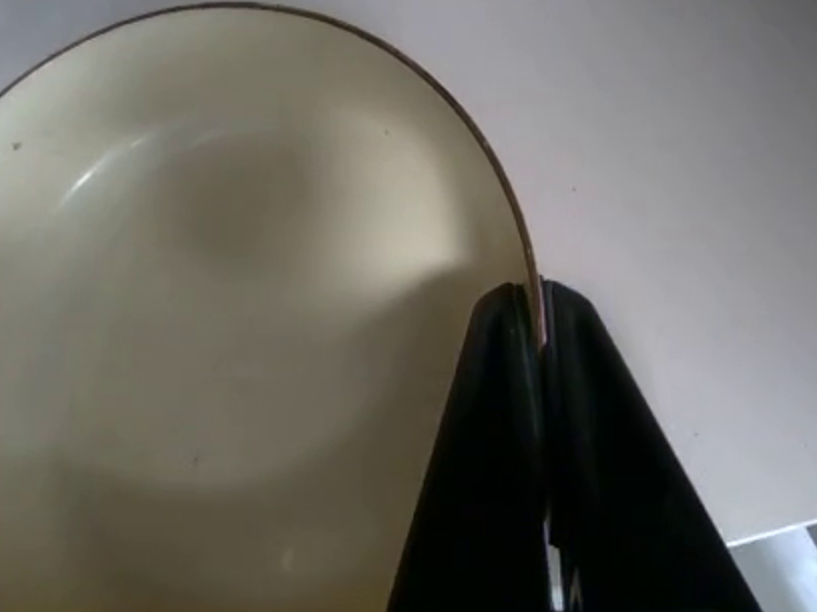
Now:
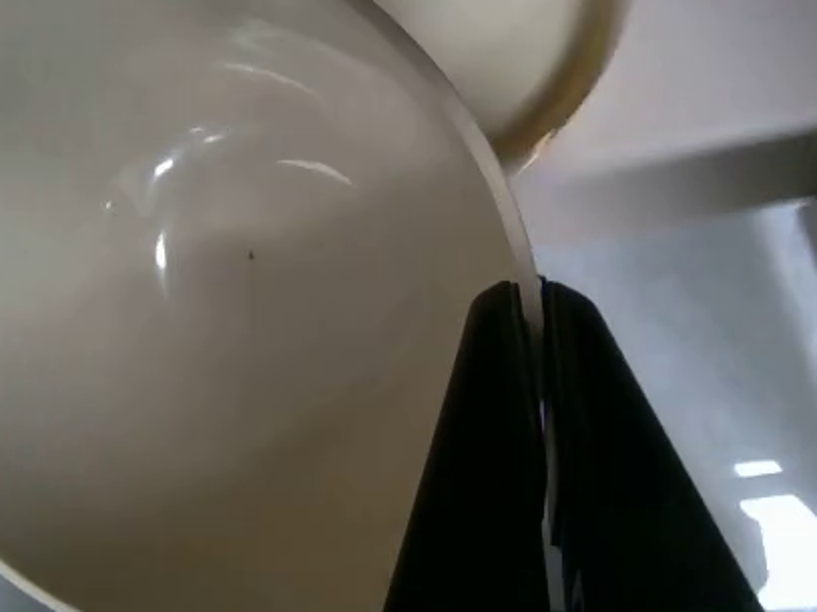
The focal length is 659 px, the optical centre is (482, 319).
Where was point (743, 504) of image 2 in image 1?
out of view
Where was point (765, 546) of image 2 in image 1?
out of view
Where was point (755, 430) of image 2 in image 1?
out of view
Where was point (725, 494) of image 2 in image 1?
out of view
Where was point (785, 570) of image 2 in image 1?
out of view
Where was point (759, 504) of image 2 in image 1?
out of view
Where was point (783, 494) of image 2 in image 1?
out of view
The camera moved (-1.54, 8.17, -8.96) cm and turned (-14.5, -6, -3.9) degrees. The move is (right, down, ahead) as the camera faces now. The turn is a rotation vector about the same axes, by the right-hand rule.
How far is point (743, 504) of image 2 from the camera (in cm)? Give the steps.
Same point in image 1: out of view, so can't triangulate
Depth by eye ≈ 62.0 cm
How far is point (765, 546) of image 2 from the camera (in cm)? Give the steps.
Same point in image 1: out of view, so can't triangulate
Depth by eye ≈ 61.6 cm
